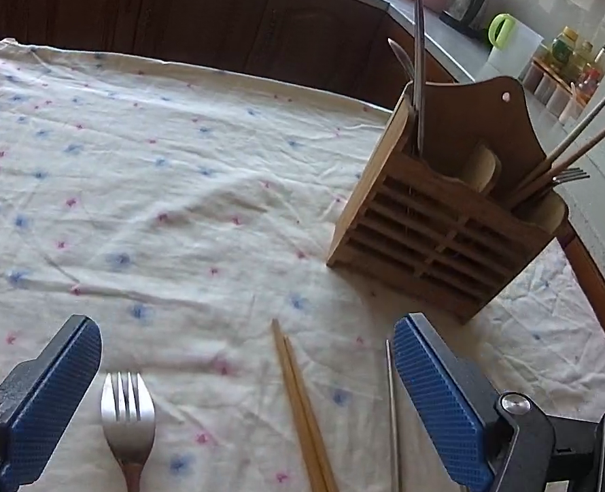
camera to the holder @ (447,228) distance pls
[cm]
29.1 centimetres
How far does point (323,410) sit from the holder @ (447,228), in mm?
151 millimetres
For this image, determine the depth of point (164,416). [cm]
20.8 centimetres
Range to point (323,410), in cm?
24.9 centimetres
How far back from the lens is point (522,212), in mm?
307 millimetres
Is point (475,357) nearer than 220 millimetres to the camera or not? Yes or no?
no
